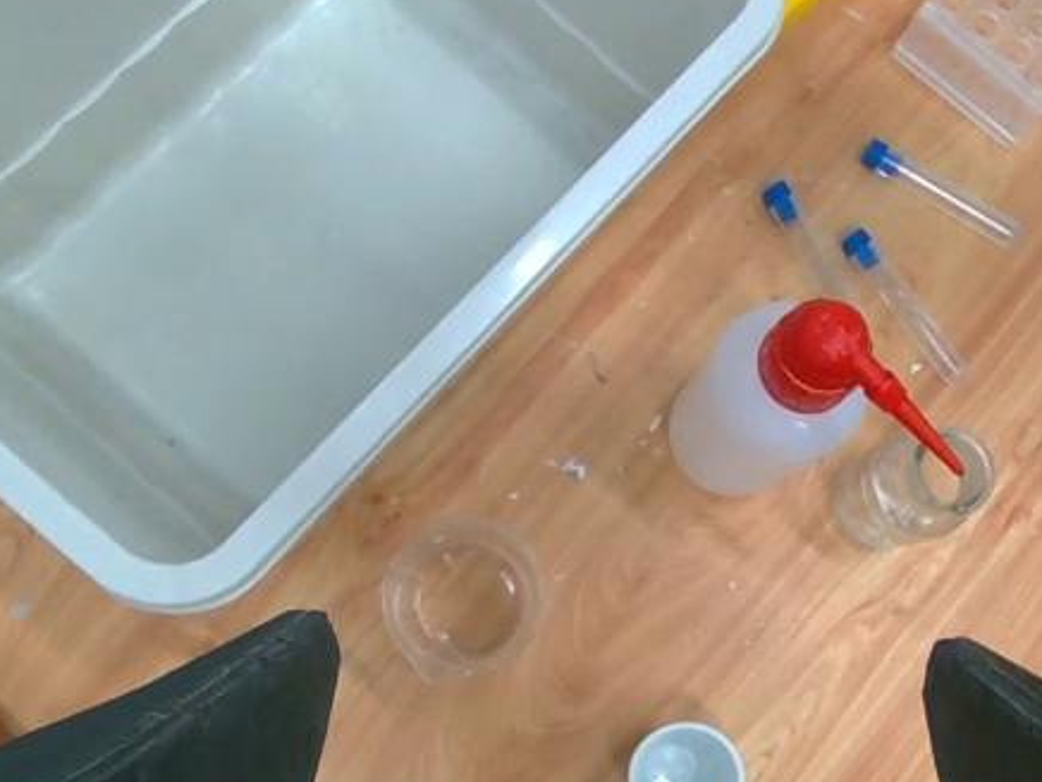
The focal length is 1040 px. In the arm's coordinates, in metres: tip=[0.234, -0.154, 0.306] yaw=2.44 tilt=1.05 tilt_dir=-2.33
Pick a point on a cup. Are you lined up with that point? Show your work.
Cup: pixel (687, 778)
Going straight down, the gripper lands at: (554, 675)
Offset right in the picture ≈ 0.054 m
Offset up in the picture ≈ -0.041 m
Picture right, in the arm's axes = (cos(yaw), sin(yaw)) = (cos(2.44), sin(2.44)) = (-0.764, 0.645)
Picture up, in the arm's axes = (-sin(yaw), cos(yaw)) = (-0.645, -0.764)
Move = offset right * picture right + offset up * picture up = 0.054 * (-0.764, 0.645) + (-0.041) * (-0.645, -0.764) = (-0.015, 0.066) m
Target = tip + move = (0.234, -0.154) + (-0.015, 0.066) = (0.219, -0.088) m
Length of the move = sqrt((-0.015)^2 + 0.066^2) = 0.068 m
Lined up (within 0.02 m)? 0.068 >= 0.02, so no
